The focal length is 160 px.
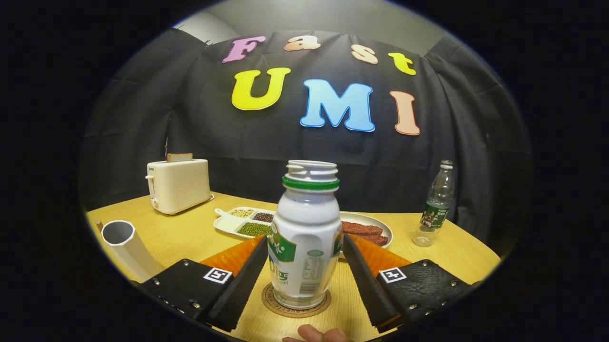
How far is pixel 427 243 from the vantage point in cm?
24.6

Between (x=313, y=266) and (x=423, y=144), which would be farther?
(x=423, y=144)

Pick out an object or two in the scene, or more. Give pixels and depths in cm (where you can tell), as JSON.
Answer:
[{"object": "white cup", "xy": [124, 244]}, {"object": "clear water bottle", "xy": [435, 206]}, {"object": "white juice bottle", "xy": [304, 247], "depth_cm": 9.7}, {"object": "white toaster", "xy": [178, 185], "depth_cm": 32.1}, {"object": "round cork coaster", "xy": [273, 304]}]

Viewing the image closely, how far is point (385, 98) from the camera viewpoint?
23.00 inches

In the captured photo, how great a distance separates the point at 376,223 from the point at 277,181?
446 millimetres

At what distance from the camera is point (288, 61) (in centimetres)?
57.7

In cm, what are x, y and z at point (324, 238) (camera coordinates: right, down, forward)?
(1.1, 4.7, 9.8)

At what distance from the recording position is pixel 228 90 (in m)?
0.609

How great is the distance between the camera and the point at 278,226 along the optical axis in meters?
0.105

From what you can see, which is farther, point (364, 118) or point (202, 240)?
point (364, 118)

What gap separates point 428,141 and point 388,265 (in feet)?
2.632

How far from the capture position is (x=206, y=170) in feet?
1.452

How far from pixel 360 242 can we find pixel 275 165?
1.875ft

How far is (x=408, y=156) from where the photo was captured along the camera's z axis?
24.21 inches

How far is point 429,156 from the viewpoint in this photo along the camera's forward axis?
1.973ft

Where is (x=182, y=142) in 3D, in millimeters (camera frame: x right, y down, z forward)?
(-709, -229, 652)

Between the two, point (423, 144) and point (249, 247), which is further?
point (423, 144)

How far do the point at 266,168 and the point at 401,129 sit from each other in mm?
650
